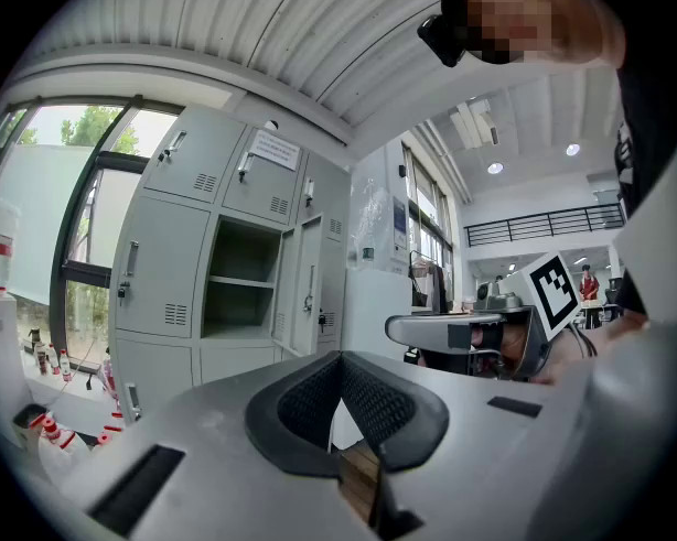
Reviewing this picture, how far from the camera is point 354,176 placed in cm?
101.4

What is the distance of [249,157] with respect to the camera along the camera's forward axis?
54.6 cm

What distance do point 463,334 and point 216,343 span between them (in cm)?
62.7

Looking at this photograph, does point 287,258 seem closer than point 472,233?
Yes

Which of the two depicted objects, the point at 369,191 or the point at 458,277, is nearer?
the point at 369,191

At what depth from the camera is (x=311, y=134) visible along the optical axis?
129.6 centimetres

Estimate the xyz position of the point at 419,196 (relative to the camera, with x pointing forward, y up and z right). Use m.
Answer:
(3.556, 1.755, 1.929)

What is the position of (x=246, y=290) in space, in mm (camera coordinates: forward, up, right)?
(858, -112, -516)

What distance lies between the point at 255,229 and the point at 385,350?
0.892 metres

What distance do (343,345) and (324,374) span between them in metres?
0.744

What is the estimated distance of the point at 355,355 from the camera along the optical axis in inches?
3.96

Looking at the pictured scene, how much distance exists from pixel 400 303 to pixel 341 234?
1.812ft

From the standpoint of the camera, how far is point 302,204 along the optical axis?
69.3 centimetres

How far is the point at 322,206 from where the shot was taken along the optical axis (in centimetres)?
75.9

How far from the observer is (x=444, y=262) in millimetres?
4168

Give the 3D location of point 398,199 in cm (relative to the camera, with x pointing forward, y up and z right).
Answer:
(213.3, 97.5, 83.2)

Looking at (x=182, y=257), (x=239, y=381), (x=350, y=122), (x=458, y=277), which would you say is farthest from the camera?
(x=458, y=277)

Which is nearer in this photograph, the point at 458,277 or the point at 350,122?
the point at 350,122

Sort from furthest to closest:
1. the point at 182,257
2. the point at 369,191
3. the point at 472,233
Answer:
the point at 472,233
the point at 369,191
the point at 182,257

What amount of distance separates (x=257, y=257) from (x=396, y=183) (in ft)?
7.121

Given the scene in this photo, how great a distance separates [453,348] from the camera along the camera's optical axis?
117mm

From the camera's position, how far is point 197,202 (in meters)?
0.433

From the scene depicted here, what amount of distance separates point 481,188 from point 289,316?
7524 mm
